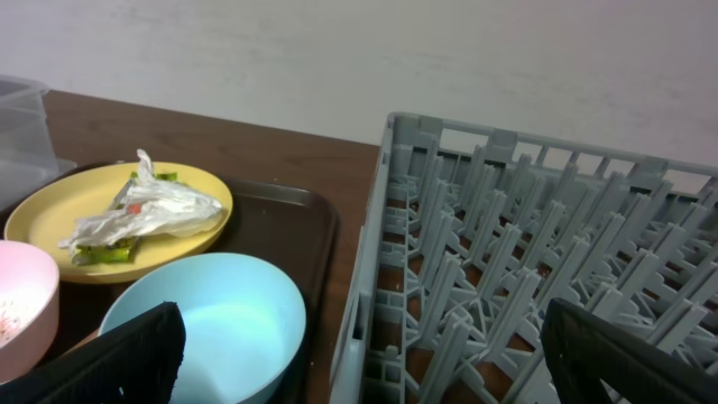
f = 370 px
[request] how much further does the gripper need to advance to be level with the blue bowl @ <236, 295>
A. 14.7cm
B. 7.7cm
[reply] A
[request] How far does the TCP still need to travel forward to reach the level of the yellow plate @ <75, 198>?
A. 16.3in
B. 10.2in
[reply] B
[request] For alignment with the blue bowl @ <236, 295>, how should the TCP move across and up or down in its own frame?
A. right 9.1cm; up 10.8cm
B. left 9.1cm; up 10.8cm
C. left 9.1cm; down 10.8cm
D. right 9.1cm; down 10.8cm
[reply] C
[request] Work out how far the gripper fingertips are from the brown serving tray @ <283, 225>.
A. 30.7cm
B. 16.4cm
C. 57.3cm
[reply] A
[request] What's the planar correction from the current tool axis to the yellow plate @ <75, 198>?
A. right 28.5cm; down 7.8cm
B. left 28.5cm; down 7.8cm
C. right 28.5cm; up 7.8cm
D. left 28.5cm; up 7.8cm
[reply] B
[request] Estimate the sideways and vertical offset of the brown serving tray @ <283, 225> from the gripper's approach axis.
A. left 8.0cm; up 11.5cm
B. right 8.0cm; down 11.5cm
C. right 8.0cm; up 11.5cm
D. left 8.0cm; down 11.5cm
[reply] D
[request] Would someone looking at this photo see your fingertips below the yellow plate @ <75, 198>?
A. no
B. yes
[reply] B
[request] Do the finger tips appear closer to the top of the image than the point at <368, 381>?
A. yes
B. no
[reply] A
